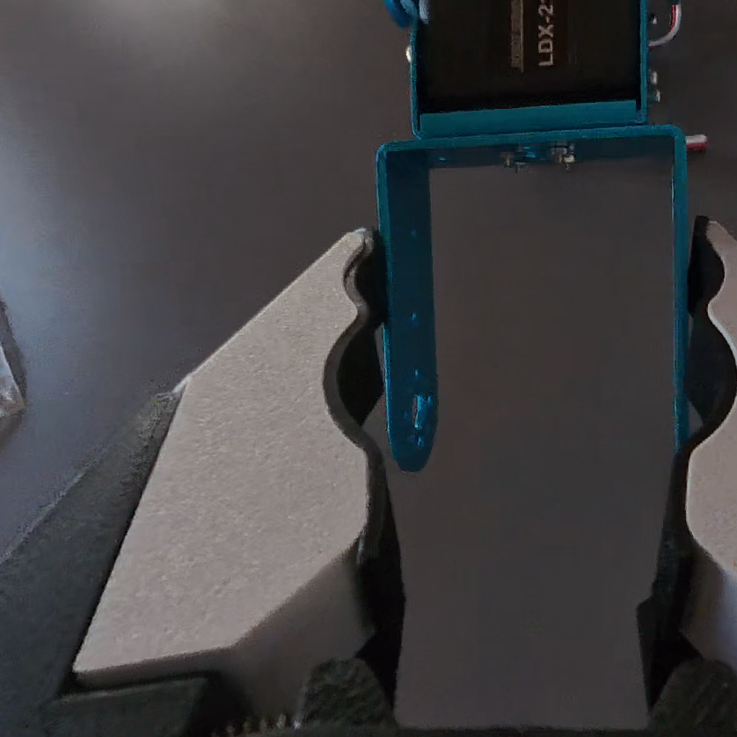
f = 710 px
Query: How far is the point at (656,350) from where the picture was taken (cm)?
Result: Around 17.3 centimeters
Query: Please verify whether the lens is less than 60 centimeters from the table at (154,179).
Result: Yes
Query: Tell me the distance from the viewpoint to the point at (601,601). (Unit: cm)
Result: Around 15.3 centimeters
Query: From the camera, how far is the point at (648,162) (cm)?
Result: Around 20.2 centimeters
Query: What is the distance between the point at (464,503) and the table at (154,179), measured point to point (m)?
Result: Around 0.176 meters
